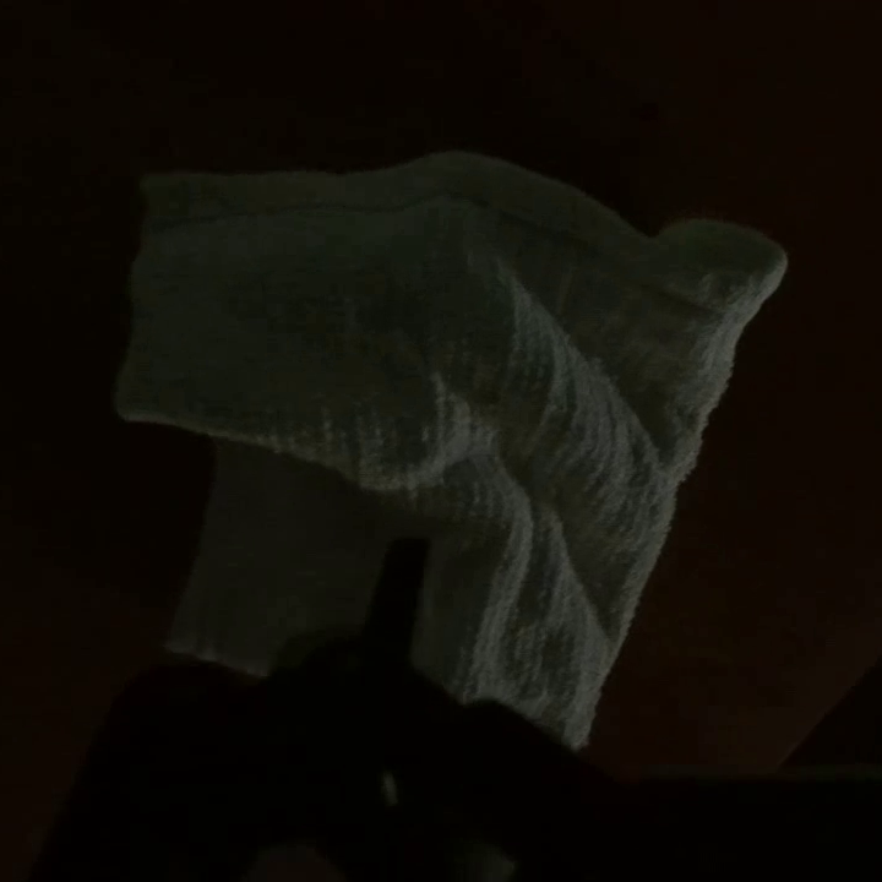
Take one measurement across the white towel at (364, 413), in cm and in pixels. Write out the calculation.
Physical span ≈ 17.7 cm
Endpoints: (125, 359), (678, 485)
Span in pixels = √((678 − 125)² + (485 − 359)²) = 567 px
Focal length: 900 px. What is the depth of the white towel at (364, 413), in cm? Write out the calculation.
Depth = focal length × physical span ÷ span in pixels = 900 × 17.7 ÷ 567 = 28.1 cm
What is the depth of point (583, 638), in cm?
31.5
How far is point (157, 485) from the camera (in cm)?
29.7
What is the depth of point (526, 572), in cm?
29.2
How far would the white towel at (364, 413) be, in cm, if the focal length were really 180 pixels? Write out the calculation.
Depth = focal length × physical span ÷ span in pixels = 180 × 17.7 ÷ 567 = 5.6 cm
